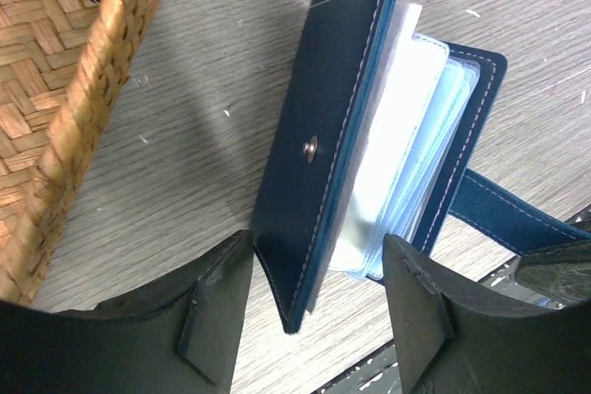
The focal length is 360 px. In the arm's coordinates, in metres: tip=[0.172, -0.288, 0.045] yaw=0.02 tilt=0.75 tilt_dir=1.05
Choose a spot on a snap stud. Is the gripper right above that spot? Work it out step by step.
Snap stud: at (311, 147)
Where the gripper would land: (287, 220)
Error right in the picture ≈ -0.009 m (as if seen from straight overhead; perspective puts the point's pixel right of the landing spot)
Error up in the picture ≈ 0.042 m
Picture right, in the arm's axes = (cos(yaw), sin(yaw)) = (cos(0.02), sin(0.02)) = (1.000, 0.020)
Picture up, in the arm's axes = (-sin(yaw), cos(yaw)) = (-0.020, 1.000)
Move = error right × picture right + error up × picture up = -0.009 × (1.000, 0.020) + 0.042 × (-0.020, 1.000) = (-0.010, 0.042) m
Goal = tip + move = (0.172, -0.288) + (-0.010, 0.042) = (0.162, -0.246) m
Length of the move = √((-0.010)² + 0.042²) = 0.043 m
Lined up (within 0.02 m)? 0.043 ≥ 0.02, so no
